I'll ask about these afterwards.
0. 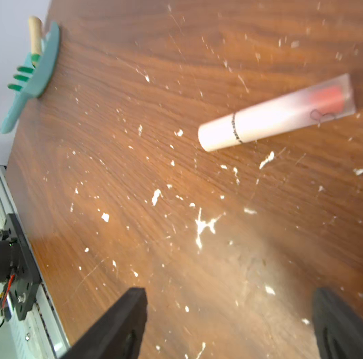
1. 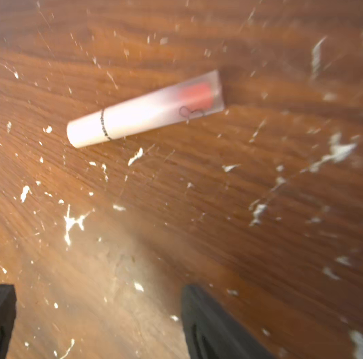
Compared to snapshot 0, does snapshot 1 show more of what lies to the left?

no

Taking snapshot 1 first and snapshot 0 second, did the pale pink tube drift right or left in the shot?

right

